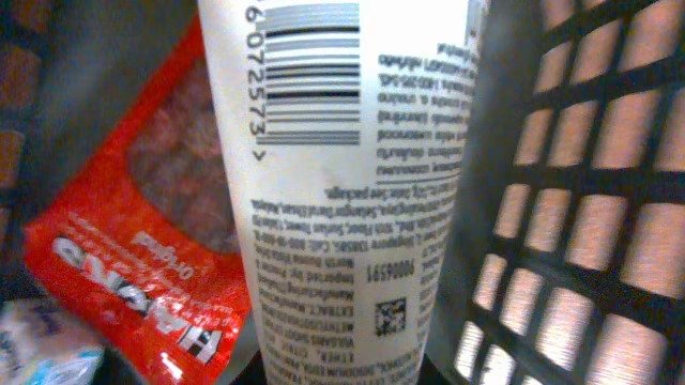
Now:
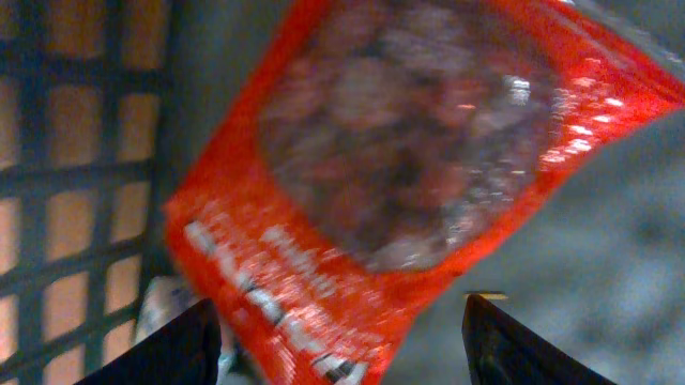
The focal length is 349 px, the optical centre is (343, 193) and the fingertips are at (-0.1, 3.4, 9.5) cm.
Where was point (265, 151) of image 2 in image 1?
[134, 174]
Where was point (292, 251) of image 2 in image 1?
[158, 249]
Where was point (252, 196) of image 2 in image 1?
[121, 210]
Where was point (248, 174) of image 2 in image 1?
[119, 193]
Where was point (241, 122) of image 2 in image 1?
[112, 154]
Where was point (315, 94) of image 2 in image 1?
[174, 134]
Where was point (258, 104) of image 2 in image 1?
[127, 141]
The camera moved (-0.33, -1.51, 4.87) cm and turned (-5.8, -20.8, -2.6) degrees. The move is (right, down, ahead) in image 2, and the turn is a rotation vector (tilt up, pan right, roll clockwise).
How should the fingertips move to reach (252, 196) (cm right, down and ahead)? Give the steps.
Same point in image 1: (121, 210)
Lens distortion: small
Without the rotation = (121, 210) rotated by (5.8, 20.8, 2.6) degrees = (271, 168)
Shift in y = 168 - 196 = -28 px
Pixels from centre = 168 - 193 = -25 px
Depth = (focal length * move down - pixels from centre * move ahead) / shift = (349 * (-1.51) - (-25) * 4.87) / (-28) = (-526.99 - (-121.75)) / (-28) = -405.24 / (-28) = 14.5 cm
Right of the camera = (x - centre x) * depth / focal length = (252 - 343) * 14.5 / 349 = -3.8 cm
Down from the camera = (y - centre y) * depth / focal length = (196 - 193) * 14.5 / 349 = 0.1 cm
Offset = (right, down, depth) - fingertips = (-3.8, 0.1, 14.5) - (-0.1, 3.4, 9.5) = (-3.7, -3.3, 5.0) cm
Is that point where the fingertips would close? no
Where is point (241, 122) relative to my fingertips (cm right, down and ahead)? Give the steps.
Same point in image 1: (112, 154)
Lens distortion: small, but the parallax is too slight for a reliable depth
Estimated depth: about 14.9 cm
Right of the camera = (x - centre x) * depth / focal length = (241 - 343) * 14.9 / 349 = -4.4 cm
Down from the camera = (y - centre y) * depth / focal length = (122 - 193) * 14.9 / 349 = -3.0 cm
Offset = (right, down, depth) - fingertips = (-4.4, -3.0, 14.9) - (-0.1, 3.4, 9.5) = (-4.3, -6.4, 5.4) cm
Is that point where the fingertips would close? no
